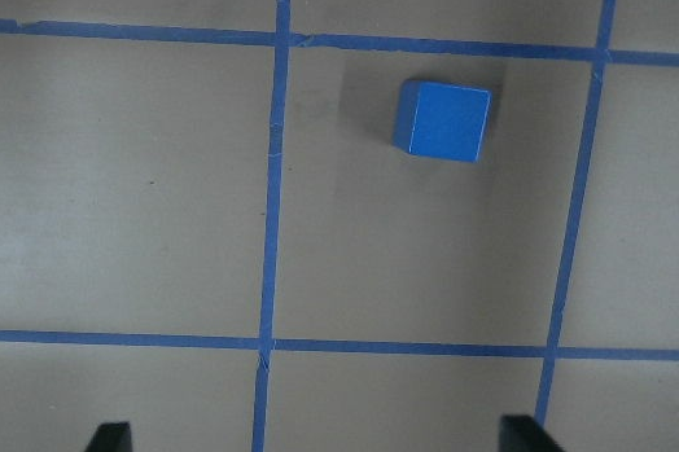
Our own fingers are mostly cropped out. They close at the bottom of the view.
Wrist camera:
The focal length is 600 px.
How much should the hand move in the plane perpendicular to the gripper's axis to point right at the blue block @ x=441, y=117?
right 10.5 centimetres / up 9.6 centimetres
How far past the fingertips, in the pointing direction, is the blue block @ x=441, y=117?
25.9 centimetres
